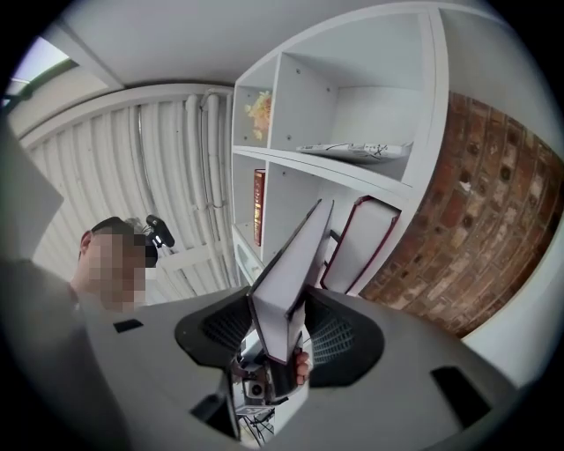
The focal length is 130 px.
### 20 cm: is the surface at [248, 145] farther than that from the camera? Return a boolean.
True

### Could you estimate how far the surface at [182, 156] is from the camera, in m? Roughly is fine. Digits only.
1.09

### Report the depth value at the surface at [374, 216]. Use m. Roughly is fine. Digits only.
0.14

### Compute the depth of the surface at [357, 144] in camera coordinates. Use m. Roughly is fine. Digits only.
0.16

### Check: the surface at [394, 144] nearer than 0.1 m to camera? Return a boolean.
False

